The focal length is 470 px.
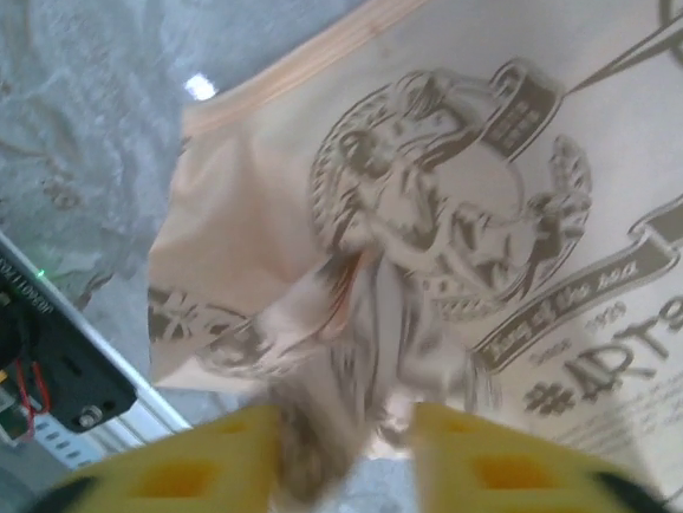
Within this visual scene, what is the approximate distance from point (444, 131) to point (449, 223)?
40mm

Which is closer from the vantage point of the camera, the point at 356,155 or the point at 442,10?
the point at 442,10

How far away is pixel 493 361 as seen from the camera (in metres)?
0.232

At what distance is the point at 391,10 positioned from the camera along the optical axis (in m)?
0.169

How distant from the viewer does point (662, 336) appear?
208 mm

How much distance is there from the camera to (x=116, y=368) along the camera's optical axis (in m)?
0.291

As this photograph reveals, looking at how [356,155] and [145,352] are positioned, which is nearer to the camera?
[356,155]

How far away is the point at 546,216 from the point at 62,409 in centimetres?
32.4

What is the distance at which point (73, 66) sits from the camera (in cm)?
20.1

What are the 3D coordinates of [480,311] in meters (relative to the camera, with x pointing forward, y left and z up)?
(0.220, -0.065, -0.026)

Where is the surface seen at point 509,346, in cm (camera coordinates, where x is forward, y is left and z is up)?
(22.6, -8.2, -4.4)

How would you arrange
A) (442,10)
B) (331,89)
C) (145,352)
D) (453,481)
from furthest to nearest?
(145,352) → (331,89) → (442,10) → (453,481)

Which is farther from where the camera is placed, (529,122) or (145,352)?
(145,352)

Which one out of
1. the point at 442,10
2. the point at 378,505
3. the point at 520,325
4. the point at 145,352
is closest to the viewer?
the point at 442,10

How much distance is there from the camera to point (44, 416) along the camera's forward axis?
0.328 meters

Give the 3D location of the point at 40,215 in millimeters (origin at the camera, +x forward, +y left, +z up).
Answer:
(244, 161, 22)

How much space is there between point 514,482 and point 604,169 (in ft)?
0.492

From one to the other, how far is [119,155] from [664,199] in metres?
0.236

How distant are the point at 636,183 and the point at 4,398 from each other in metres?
0.390

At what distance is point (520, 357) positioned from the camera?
228 millimetres

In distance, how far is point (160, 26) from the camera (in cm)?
18.7

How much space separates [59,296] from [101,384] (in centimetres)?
6.4

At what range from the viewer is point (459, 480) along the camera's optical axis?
6.3cm
